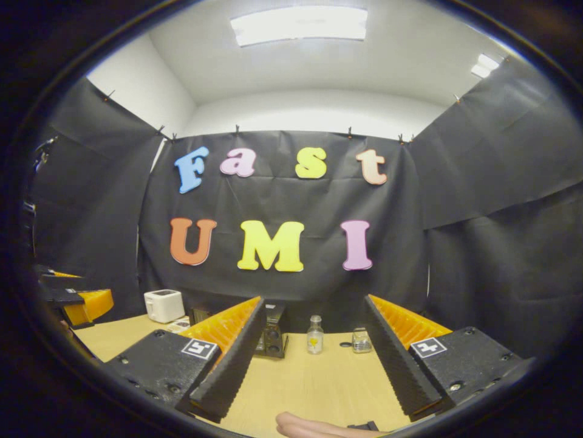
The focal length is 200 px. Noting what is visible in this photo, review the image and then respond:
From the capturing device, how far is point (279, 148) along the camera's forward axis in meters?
1.209

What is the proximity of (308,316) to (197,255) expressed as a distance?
71.1 centimetres

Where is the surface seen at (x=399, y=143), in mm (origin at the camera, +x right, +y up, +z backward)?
(809, 667, -1215)

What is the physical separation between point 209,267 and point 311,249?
57.4 cm

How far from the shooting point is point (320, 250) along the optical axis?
0.999 metres

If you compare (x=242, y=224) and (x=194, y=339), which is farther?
(x=242, y=224)

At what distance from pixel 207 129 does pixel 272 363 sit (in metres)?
2.103

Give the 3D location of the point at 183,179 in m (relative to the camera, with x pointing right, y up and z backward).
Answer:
(-0.698, 0.283, -1.083)

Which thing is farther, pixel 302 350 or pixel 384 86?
pixel 384 86

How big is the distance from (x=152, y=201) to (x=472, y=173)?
1776 mm

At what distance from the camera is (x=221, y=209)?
1.077 m

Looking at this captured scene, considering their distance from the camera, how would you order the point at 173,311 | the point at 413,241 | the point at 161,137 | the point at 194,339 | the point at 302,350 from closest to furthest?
the point at 194,339 < the point at 302,350 < the point at 173,311 < the point at 413,241 < the point at 161,137

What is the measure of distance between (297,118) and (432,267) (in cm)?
173.6

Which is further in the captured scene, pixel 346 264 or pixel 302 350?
pixel 346 264

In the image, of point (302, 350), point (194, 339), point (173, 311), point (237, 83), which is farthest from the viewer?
point (237, 83)

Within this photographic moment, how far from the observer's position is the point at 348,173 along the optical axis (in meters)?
1.130

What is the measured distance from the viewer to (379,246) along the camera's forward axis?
0.978m

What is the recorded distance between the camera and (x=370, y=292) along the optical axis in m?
0.904

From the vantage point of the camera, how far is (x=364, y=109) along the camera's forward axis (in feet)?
5.409

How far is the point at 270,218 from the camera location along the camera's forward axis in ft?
3.524

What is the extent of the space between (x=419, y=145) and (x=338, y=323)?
1395mm

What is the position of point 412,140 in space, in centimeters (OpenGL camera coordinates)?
(88.7, 68.4, -113.9)

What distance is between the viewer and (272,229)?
1.054m
